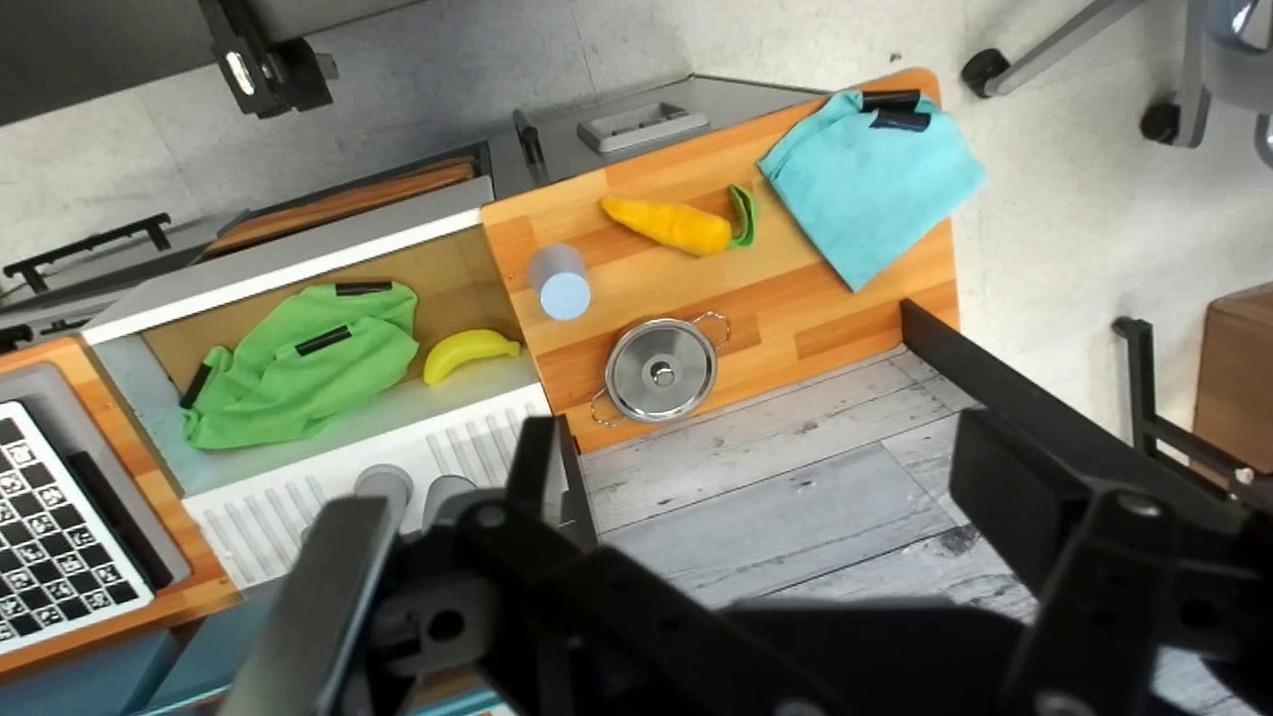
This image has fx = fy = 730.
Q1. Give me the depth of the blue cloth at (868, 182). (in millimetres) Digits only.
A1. 615

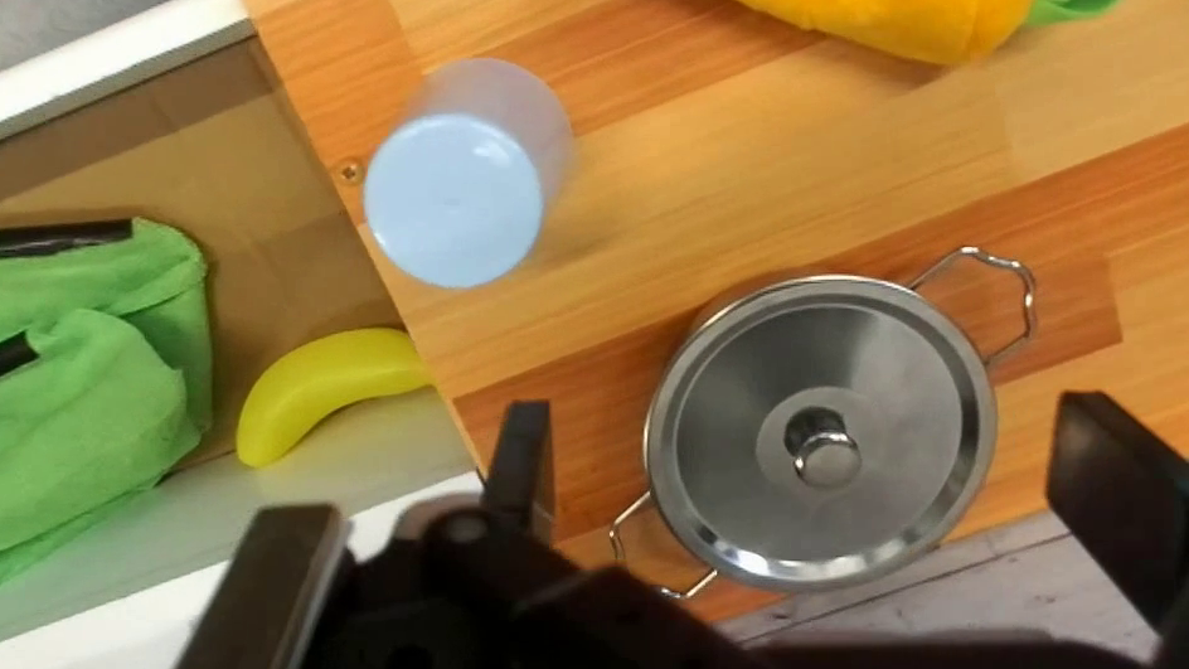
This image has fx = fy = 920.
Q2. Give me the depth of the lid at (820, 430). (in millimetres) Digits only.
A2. 282

